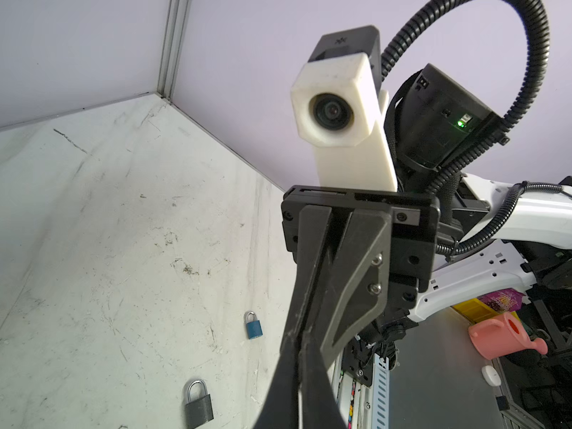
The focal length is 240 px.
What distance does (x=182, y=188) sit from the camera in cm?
55.0

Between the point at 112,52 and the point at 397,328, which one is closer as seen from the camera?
the point at 397,328

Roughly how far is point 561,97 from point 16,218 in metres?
0.976

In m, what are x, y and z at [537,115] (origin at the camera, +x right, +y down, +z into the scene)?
(0.539, -0.197, 0.476)

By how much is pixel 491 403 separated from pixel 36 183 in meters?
1.100

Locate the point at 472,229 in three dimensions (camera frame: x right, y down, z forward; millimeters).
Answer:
(187, 14, 229)

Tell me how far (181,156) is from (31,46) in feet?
0.905

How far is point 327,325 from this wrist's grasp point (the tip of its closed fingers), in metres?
0.017

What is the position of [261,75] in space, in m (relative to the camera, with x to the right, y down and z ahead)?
(-0.060, -0.339, 0.630)

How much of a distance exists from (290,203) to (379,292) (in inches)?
3.00

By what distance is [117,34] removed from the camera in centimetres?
53.3

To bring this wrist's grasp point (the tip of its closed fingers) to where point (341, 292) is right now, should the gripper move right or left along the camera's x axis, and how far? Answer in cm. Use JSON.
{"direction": "right", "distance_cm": 2.0}

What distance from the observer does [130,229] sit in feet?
1.454

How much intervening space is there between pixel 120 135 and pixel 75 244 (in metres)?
0.264

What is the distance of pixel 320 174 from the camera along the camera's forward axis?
15.9 centimetres

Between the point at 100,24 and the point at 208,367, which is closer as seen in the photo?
the point at 208,367

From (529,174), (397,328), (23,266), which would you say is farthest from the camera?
(529,174)

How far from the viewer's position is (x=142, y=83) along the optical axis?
26.35 inches

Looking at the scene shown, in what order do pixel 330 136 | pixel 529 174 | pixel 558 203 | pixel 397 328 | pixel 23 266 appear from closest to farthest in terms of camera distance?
pixel 330 136 < pixel 558 203 < pixel 23 266 < pixel 397 328 < pixel 529 174

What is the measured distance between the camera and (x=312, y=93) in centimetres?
10.6

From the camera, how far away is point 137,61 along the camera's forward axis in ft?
2.012

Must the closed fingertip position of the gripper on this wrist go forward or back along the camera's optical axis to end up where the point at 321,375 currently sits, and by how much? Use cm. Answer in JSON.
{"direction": "back", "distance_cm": 2.3}

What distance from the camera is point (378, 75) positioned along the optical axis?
109mm

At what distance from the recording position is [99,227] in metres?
0.421

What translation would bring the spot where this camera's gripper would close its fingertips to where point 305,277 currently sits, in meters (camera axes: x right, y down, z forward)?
(0.004, -0.020, 0.026)

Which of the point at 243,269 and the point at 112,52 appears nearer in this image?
the point at 243,269

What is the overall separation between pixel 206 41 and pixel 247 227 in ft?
1.522
